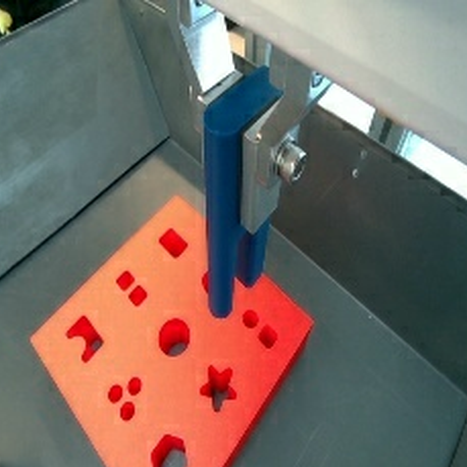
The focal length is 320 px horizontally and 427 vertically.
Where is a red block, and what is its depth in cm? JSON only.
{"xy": [139, 353], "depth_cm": 34.7}
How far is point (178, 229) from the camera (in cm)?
42.3
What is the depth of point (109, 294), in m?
0.380
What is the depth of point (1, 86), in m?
0.449
